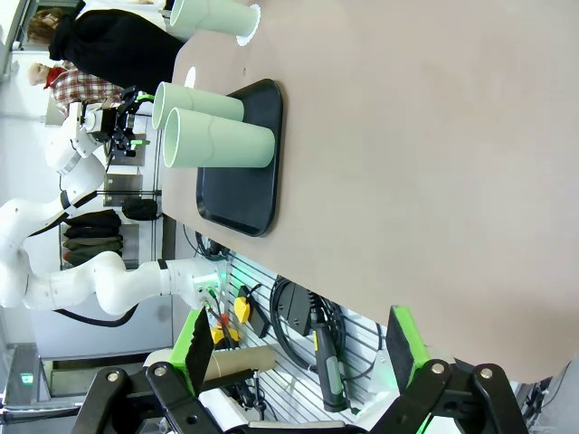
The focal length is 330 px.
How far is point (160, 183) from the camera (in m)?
4.136
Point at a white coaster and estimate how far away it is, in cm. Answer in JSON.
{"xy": [242, 40], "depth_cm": 60.2}
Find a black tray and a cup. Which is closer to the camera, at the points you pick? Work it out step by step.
Black tray: pixel (236, 198), depth ≈ 61.4 cm
Cup: pixel (197, 139), depth ≈ 41.8 cm
Comparison: 41.8 < 61.4
Closer to the camera: cup
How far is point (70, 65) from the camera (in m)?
1.697
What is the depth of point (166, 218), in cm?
427.2
